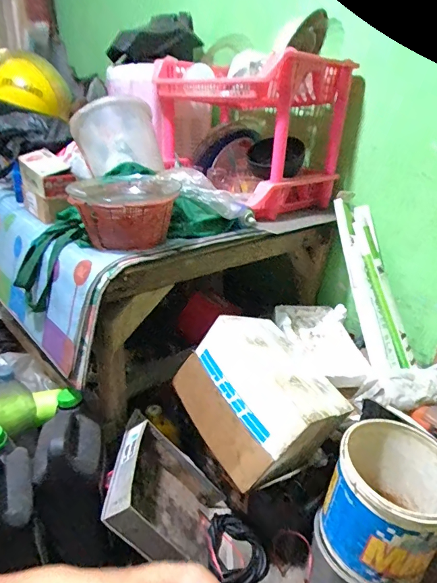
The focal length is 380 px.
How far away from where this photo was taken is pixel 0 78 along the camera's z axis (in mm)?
978

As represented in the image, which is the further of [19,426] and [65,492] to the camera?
[19,426]

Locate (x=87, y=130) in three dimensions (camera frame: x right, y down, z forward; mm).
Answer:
(-312, -383, 914)

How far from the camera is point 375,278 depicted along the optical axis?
37.43 inches

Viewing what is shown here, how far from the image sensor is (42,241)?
79.1cm

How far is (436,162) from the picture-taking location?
0.889 m

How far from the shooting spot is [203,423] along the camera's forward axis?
724mm

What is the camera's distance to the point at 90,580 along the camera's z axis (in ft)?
0.774

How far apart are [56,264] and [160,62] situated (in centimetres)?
63.0

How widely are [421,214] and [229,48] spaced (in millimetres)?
670

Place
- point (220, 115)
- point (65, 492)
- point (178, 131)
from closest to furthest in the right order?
point (65, 492), point (178, 131), point (220, 115)

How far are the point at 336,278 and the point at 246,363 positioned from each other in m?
0.590

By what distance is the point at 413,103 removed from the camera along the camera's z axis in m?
0.886

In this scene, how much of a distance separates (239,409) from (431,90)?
809 mm

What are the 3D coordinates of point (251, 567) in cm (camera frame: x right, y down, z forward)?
(6.5, 54.8, 76.4)

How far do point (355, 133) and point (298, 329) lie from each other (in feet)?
1.743

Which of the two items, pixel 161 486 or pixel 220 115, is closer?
pixel 161 486

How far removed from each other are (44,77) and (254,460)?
1.033 m

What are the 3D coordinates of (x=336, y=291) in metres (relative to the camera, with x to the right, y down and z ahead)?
(0.365, 0.001, 1.183)

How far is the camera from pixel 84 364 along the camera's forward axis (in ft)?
2.273

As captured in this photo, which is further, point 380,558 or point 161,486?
point 161,486

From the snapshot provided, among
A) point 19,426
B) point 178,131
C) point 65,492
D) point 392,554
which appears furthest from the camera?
point 178,131

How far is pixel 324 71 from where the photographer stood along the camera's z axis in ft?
2.976
